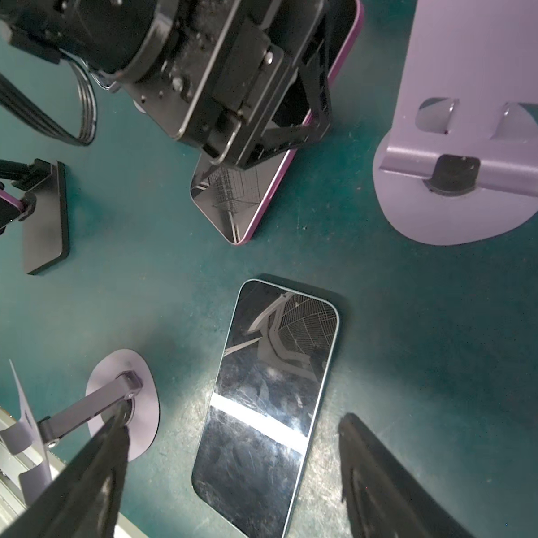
Query: Give me the in-plane correction for aiming the gripper at the lilac phone stand at 509,68. Roughly is fine. Tell me briefly.
Result: About 97 mm to the right and 96 mm up.
Query: How far should the end effector advance along its axis to be level with the lilac phone stand at 509,68? Roughly is fine. Tell me briefly.
Result: 58 mm from the fingertips.
